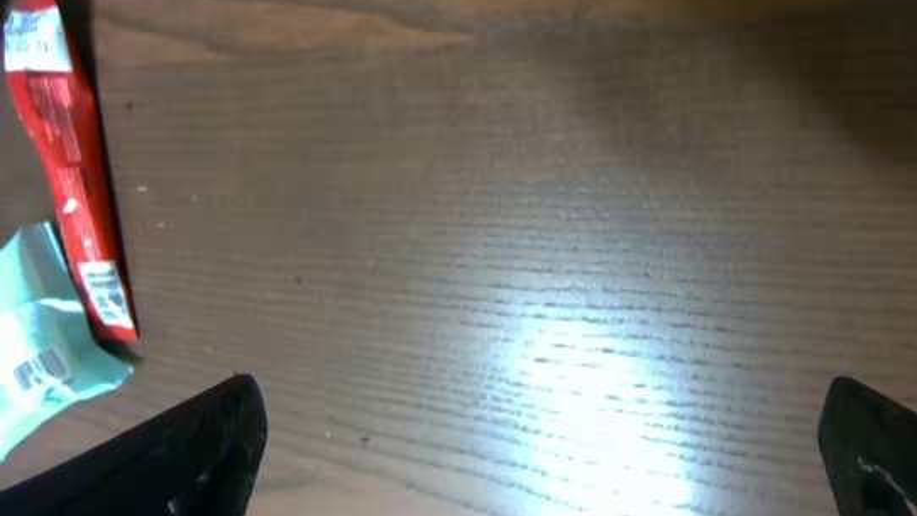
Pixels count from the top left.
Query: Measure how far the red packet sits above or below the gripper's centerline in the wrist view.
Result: I'd say 3.4 centimetres up.
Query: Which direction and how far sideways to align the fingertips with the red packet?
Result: I'd say 20.2 centimetres to the left.
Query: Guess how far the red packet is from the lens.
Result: Maybe 22.3 centimetres.
